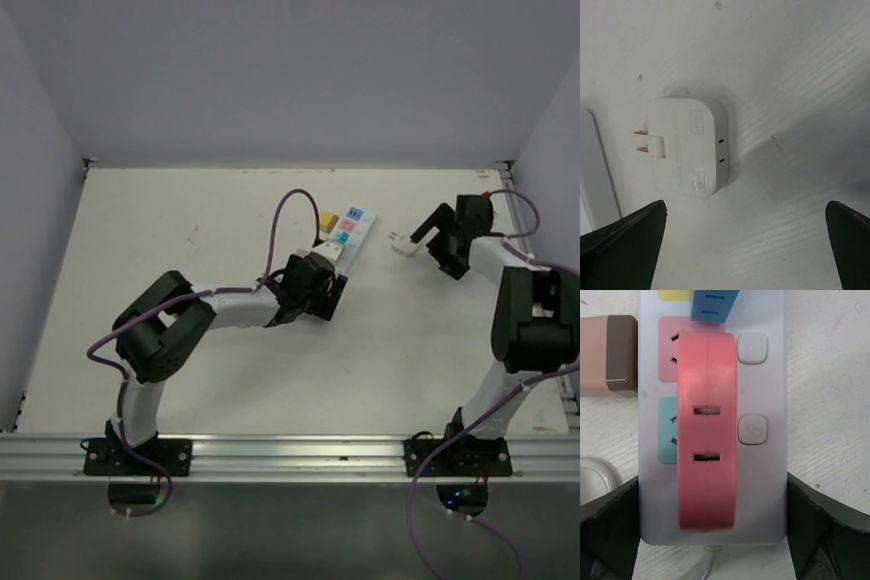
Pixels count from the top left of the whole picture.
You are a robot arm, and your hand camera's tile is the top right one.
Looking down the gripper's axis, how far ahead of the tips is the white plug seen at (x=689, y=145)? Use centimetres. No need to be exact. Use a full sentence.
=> The fingertips would come level with the white plug seen at (x=689, y=145) after a forward move of 4 cm.
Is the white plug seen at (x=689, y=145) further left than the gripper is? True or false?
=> True
